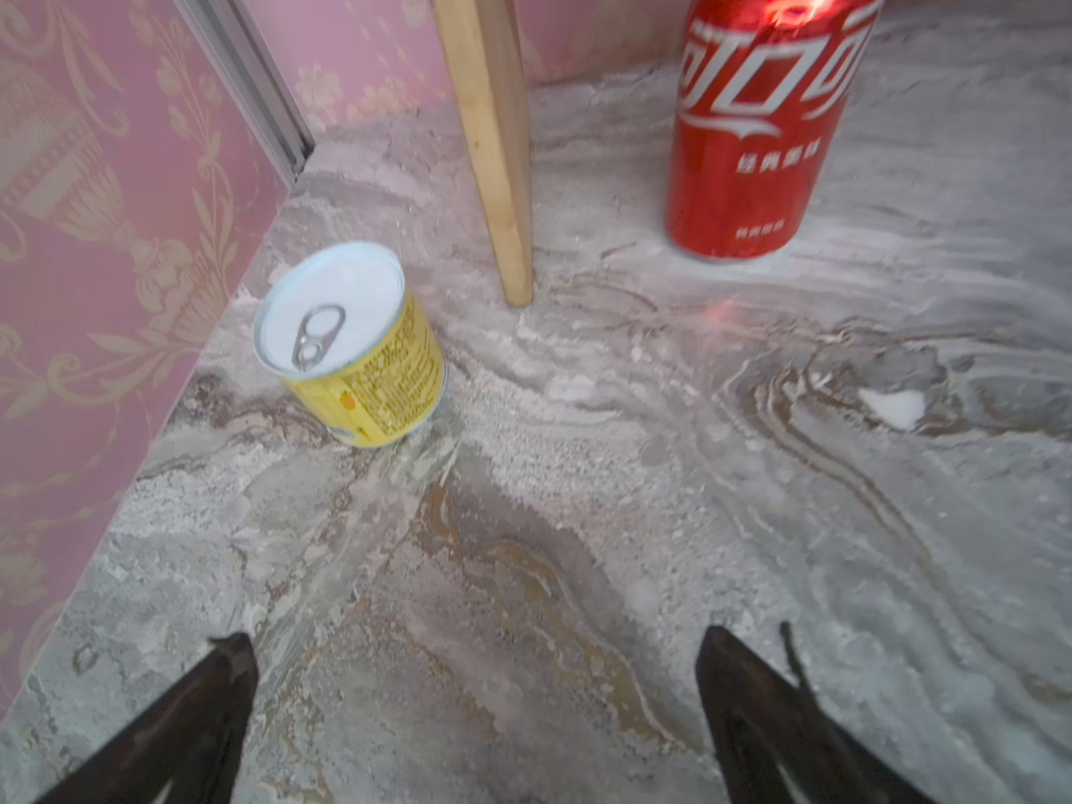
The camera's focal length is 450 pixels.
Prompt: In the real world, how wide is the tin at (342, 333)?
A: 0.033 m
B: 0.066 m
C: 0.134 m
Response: B

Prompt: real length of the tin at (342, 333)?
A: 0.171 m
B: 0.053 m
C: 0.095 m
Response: C

